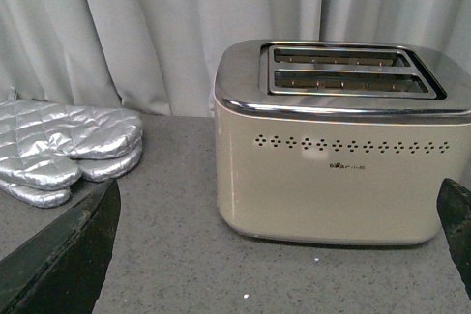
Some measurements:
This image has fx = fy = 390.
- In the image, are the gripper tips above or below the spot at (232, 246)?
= above
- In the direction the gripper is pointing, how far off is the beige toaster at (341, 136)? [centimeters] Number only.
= 19.6
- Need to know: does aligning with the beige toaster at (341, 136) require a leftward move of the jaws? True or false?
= false
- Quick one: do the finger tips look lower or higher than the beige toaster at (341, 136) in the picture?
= lower
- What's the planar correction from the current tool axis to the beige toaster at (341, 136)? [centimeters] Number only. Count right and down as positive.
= 7.9, 12.2
